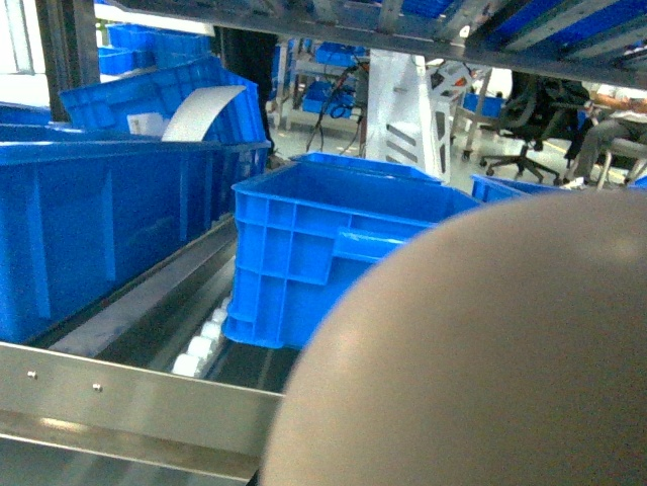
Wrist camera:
Prompt: Depth reading at point (151, 92)? Round it. Reply in plain English.
Response: It's 31 inches away.

Prompt: Depth reading at the tray @ (293, 258)? Round it. Reply in plain English.
Response: It's 16 inches away.

Prompt: Depth reading at the rail @ (120, 400)? Round it. Reply in plain English.
Response: It's 14 inches away.

Prompt: Depth reading at point (53, 414)? Round it. Reply in plain English.
Response: It's 14 inches away.

Prompt: Depth reading at point (206, 19)? Round it. Reply in plain English.
Response: It's 37 inches away.

Prompt: Depth reading at point (229, 309)? Round it. Reply in plain English.
Response: It's 17 inches away.

